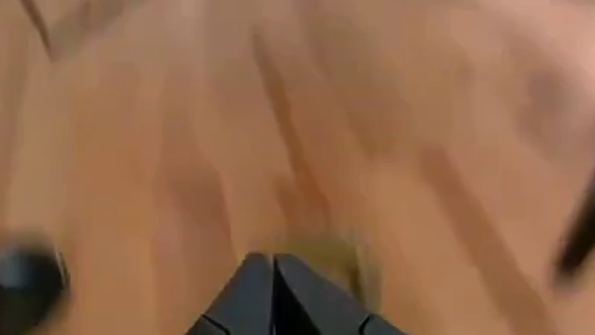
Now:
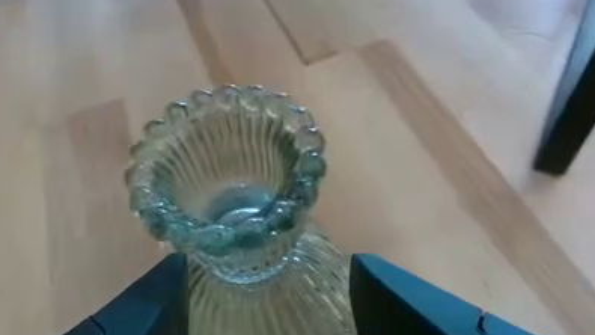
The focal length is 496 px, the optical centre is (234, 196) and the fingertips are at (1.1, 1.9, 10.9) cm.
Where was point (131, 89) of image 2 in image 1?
[223, 159]
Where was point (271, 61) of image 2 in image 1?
[342, 154]
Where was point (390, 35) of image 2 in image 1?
[443, 143]
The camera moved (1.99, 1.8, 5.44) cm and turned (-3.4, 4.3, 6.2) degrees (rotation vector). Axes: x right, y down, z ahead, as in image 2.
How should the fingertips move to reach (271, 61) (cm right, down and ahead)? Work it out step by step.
Match in image 1: (342, 154)
Lens distortion: small
Without the rotation = (342, 154) rotated by (3.4, -4.3, -6.2) degrees = (298, 116)
Shift in y = 116 - 61 = 55 px
Pixels from centre = 116 - 196 = -80 px
Depth = (focal length * move down - pixels from centre * move ahead) / shift = (496 * 1.8 - (-80) * 5.44) / 55 = (892.8 - (-435.2)) / 55 = 1328 / 55 = 24.1 cm
Right of the camera = (x - centre x) * depth / focal length = (271 - 234) * 24.1 / 496 = 1.8 cm
Down from the camera = (y - centre y) * depth / focal length = (61 - 196) * 24.1 / 496 = -6.6 cm
From the fingertips = (right, down, depth) - fingertips = (1.8, -6.6, 24.1) - (1.1, 1.9, 10.9) = (0.7, -8.5, 13.2) cm
Between the fingers? no
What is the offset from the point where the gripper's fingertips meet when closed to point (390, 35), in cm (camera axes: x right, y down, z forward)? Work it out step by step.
Match in image 1: (443, 143)
Lens distortion: small
Without the rotation = (443, 143) rotated by (3.4, -4.3, -6.2) degrees = (394, 95)
Shift in y = 95 - 35 = 60 px
Pixels from centre = 95 - 196 = -101 px
Depth = (focal length * move down - pixels from centre * move ahead) / shift = (496 * 1.8 - (-101) * 5.44) / 60 = (892.8 - (-549.44)) / 60 = 1442.24 / 60 = 24.0 cm
Right of the camera = (x - centre x) * depth / focal length = (390 - 234) * 24.0 / 496 = 7.5 cm
Down from the camera = (y - centre y) * depth / focal length = (35 - 196) * 24.0 / 496 = -7.8 cm
From the fingertips = (right, down, depth) - fingertips = (7.5, -7.8, 24.0) - (1.1, 1.9, 10.9) = (6.4, -9.7, 13.1) cm
Between the fingers? no
